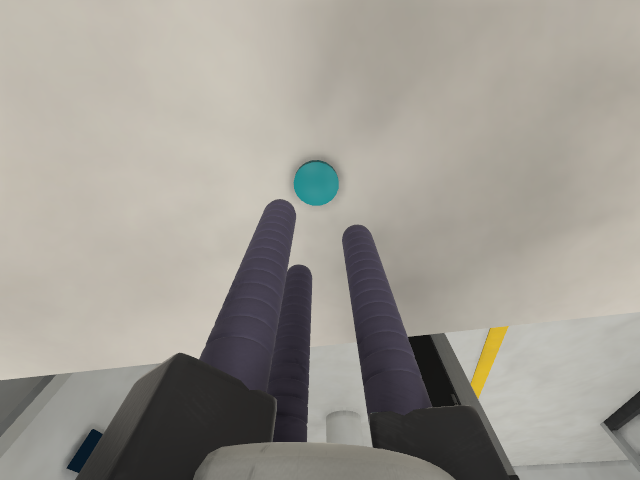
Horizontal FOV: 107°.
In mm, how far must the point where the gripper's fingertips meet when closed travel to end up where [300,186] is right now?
61

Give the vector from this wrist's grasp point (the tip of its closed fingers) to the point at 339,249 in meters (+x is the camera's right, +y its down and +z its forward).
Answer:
(0.023, 0.010, 0.088)

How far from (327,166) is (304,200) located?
0.033 meters

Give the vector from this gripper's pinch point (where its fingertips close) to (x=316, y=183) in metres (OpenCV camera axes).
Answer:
(0.002, -0.042, 0.041)

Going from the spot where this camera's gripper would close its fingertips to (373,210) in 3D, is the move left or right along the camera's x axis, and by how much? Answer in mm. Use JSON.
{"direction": "right", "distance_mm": 51}

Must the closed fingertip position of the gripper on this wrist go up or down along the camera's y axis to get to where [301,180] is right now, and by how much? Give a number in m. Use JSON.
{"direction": "up", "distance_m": 0.045}

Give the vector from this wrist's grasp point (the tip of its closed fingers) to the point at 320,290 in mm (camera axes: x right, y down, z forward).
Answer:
(5, 57, 118)

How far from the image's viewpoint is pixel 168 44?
0.471ft

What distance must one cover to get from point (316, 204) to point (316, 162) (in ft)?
0.112

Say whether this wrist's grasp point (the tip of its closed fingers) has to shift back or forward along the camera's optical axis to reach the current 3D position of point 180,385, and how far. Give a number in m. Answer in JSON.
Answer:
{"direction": "back", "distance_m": 0.102}

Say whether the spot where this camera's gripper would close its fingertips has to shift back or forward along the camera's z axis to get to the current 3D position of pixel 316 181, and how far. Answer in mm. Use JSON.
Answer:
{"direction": "forward", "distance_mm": 40}

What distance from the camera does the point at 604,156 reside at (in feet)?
0.595

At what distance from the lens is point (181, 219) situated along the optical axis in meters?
0.210

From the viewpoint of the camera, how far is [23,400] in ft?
3.306

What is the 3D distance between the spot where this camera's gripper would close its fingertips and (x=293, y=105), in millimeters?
94

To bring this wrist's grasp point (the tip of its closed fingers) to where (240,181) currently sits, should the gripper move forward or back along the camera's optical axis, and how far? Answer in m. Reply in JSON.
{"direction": "forward", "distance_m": 0.050}

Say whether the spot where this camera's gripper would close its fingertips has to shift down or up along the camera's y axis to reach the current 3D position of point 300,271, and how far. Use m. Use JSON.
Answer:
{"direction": "down", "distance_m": 0.020}

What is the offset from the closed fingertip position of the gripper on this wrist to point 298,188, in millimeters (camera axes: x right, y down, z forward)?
(-12, -39, 45)

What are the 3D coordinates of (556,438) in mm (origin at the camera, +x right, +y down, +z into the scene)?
(2821, 2367, 2815)

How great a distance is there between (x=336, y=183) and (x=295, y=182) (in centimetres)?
3.2
